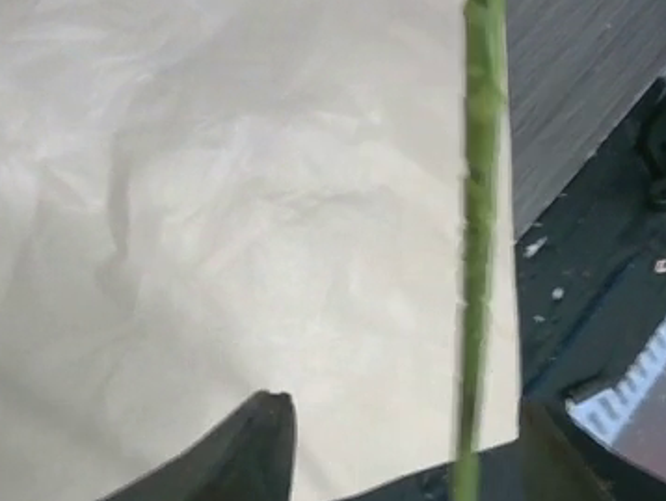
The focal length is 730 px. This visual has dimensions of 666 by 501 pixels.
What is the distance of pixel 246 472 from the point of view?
0.387 feet

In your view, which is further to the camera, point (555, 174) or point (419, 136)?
point (555, 174)

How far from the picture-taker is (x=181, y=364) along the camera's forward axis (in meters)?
0.271

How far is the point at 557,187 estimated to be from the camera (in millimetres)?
358

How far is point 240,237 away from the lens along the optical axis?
0.282 m

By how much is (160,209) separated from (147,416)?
0.074m

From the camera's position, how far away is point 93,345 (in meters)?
0.258

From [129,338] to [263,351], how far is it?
0.050 metres

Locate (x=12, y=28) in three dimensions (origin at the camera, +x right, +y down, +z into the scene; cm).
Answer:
(-10.0, -6.9, 25.0)

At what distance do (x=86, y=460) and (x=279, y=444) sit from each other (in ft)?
0.450

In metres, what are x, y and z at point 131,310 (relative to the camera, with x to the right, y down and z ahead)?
(-0.070, 0.021, 0.264)

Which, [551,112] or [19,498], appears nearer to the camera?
[19,498]

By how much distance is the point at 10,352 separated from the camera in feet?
0.811

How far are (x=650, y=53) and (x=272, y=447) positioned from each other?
34.1 cm

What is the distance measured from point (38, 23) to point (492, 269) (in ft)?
0.660

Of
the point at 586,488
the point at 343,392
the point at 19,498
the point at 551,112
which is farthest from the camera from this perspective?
the point at 551,112

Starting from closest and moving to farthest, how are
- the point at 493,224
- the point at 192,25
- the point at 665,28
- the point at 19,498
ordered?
the point at 19,498 < the point at 192,25 < the point at 493,224 < the point at 665,28

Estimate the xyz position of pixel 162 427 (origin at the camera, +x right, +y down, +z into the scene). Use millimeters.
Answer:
(-61, 64, 267)

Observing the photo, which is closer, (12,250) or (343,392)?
(12,250)

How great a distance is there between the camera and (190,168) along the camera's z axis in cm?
27.4

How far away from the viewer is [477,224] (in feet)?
1.063

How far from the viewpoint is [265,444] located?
13.0cm

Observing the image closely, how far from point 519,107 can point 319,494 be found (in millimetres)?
199
